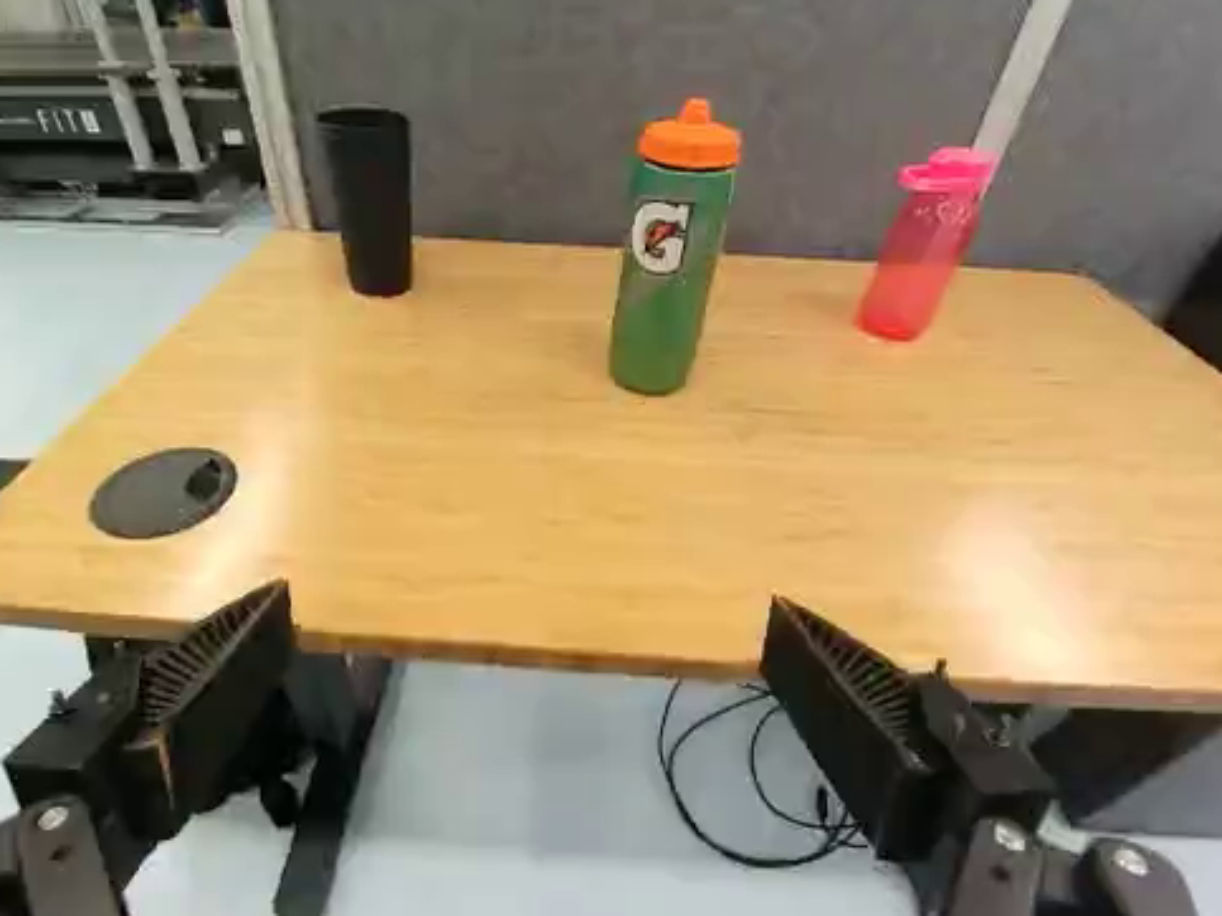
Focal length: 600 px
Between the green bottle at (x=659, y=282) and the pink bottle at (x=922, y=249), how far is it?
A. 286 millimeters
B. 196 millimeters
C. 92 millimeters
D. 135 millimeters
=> A
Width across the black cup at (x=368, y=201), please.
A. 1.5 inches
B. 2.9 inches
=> B
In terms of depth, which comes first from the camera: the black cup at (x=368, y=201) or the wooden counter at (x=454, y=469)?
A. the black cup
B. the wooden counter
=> B
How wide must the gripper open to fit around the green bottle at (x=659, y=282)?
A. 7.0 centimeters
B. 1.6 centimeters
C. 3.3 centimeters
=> A
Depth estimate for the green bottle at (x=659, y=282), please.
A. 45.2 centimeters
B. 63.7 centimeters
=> A
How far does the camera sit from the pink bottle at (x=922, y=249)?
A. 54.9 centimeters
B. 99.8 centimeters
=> A
